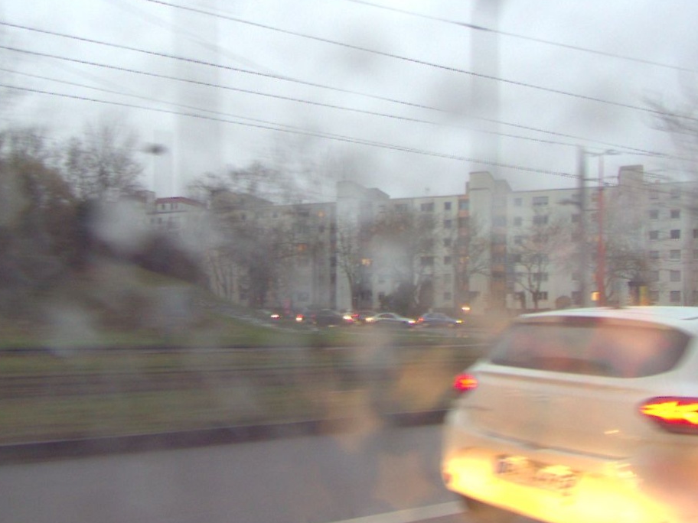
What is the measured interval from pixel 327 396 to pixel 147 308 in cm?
2886

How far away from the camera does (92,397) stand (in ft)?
31.0

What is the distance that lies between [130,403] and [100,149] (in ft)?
126

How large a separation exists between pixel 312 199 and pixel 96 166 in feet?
77.6

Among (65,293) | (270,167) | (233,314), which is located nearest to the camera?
(270,167)

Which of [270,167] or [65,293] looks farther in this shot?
[65,293]

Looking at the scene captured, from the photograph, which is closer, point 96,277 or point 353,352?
point 353,352

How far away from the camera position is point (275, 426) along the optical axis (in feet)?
27.5

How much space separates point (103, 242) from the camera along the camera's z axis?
151 ft

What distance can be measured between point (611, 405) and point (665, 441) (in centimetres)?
30

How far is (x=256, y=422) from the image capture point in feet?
26.8

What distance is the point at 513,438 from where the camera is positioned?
3.85 meters

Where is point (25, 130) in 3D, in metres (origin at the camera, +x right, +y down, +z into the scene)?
(-8.52, -3.36, 18.96)

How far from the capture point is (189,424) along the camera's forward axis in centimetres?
782

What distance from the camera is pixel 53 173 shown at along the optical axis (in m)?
47.8

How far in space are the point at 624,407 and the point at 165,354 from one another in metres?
16.5

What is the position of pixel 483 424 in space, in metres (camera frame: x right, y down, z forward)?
(0.66, 0.80, 3.94)

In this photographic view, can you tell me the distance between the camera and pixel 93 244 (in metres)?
43.7

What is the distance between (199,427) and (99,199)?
38075 millimetres

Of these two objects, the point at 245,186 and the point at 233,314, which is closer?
the point at 245,186

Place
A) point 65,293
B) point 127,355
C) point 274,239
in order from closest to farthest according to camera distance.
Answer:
point 127,355
point 65,293
point 274,239

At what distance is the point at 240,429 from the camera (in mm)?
8163

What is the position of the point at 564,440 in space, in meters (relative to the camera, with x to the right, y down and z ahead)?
(0.99, 0.81, 3.71)
